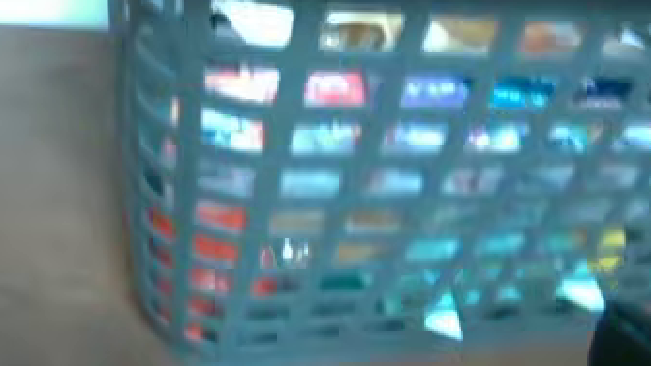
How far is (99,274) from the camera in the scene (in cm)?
39.0

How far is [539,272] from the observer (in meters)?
0.354

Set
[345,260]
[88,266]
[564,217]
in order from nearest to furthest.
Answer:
[345,260]
[564,217]
[88,266]

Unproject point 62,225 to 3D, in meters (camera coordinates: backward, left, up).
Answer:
(-0.412, 0.179, -0.030)

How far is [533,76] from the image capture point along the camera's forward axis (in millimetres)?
256

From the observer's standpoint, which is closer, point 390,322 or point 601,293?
point 390,322

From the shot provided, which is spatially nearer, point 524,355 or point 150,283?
point 150,283

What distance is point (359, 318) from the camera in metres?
0.339

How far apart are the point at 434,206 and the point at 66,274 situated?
9.29 inches

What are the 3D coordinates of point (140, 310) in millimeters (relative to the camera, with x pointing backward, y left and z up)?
(-379, 113, -78)

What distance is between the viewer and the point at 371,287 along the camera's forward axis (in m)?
0.317

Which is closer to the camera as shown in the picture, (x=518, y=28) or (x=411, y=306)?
(x=518, y=28)

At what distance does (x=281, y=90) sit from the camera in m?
0.211

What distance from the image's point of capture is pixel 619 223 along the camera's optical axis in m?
0.345

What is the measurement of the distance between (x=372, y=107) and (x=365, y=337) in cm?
17.4

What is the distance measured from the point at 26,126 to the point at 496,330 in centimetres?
37.5

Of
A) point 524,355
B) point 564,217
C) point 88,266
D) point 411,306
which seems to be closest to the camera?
point 564,217

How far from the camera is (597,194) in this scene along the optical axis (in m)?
0.315

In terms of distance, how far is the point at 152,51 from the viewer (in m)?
0.210

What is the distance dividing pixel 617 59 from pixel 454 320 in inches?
6.76

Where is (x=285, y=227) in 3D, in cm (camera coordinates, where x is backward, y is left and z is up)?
(-26.6, 1.7, -1.8)

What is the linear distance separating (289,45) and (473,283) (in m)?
0.196

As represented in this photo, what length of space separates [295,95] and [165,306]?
16.0cm
